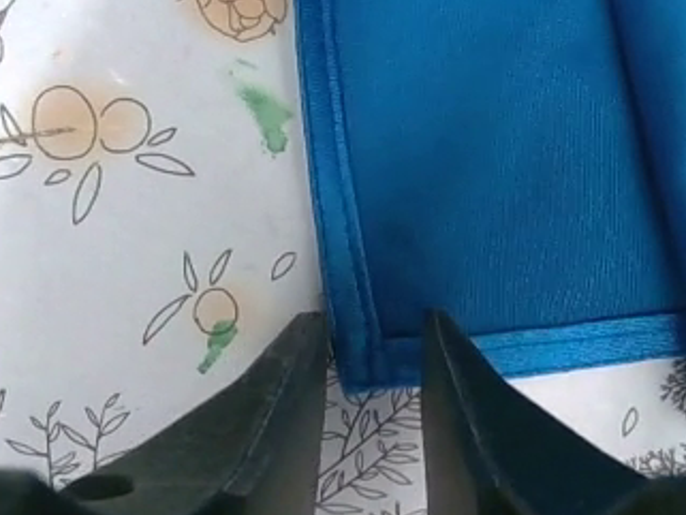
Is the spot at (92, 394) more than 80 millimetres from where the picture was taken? yes
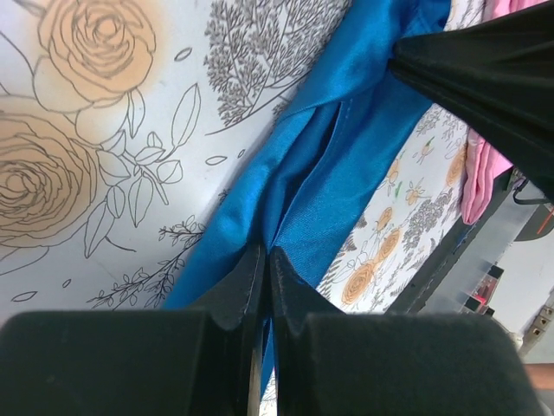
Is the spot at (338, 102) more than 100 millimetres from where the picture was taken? yes
